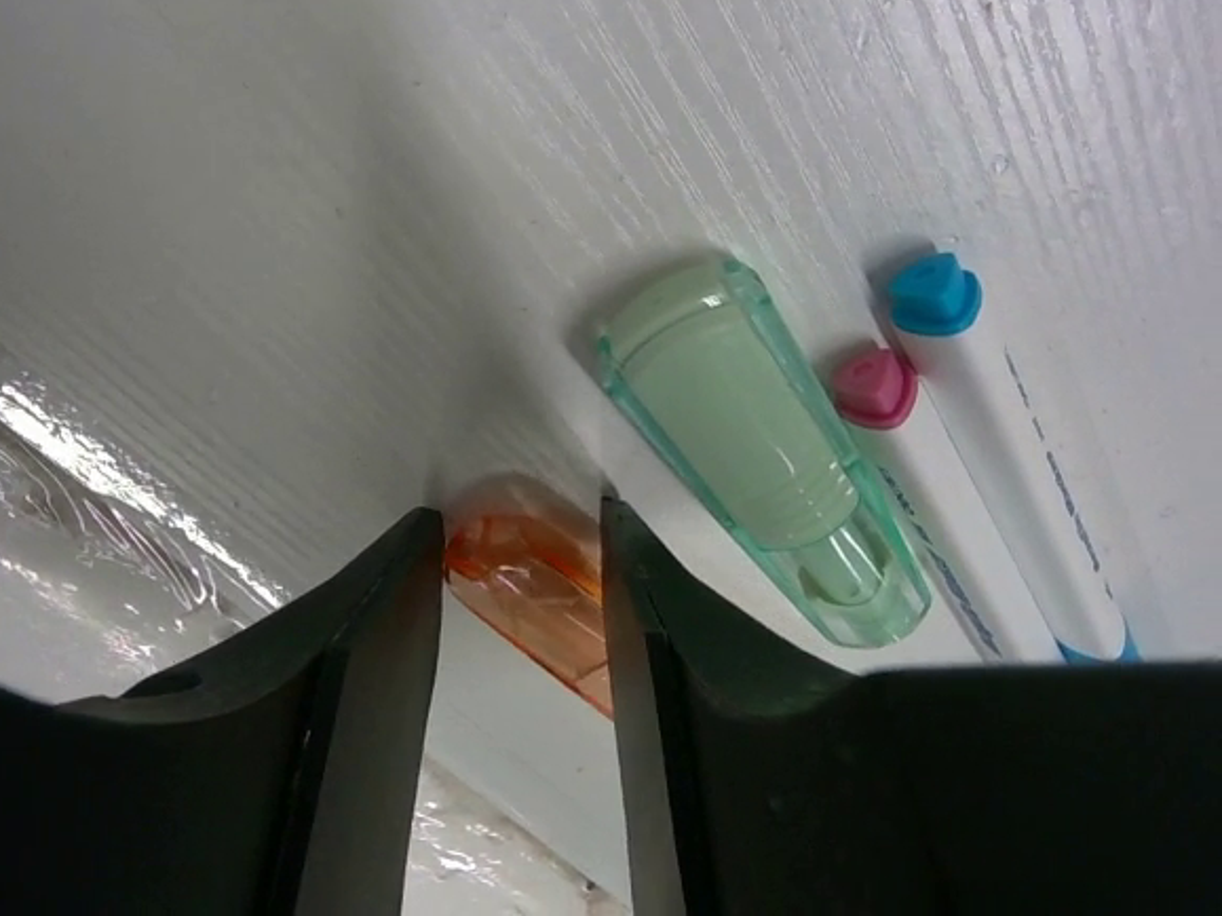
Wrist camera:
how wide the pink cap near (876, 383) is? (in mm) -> approximately 12mm
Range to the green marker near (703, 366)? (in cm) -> approximately 11.8cm
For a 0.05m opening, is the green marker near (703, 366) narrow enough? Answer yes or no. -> yes
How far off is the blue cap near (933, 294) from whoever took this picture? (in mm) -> approximately 117mm
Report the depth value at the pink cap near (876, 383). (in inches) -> approximately 5.0in
